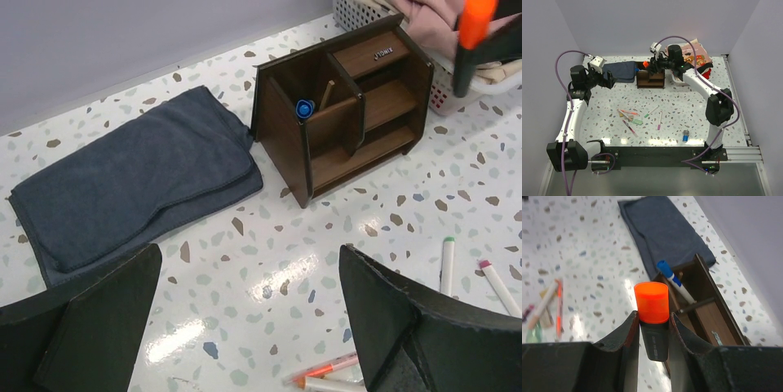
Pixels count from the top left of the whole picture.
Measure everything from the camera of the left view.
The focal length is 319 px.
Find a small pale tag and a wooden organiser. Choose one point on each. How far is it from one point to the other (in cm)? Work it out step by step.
Small pale tag: at (383, 54), depth ≈ 36.8 cm
Wooden organiser: at (285, 139), depth ≈ 36.6 cm
Difference across the image ≈ 15.2 cm
Depth difference = 36.8 − 36.6 = 0.2 cm
Distance = √(difference across the image² + depth difference²) = √(15.2² + 0.2²) = 15.2 cm
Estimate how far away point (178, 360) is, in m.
0.347
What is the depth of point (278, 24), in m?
0.575
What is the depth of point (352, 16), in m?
0.519
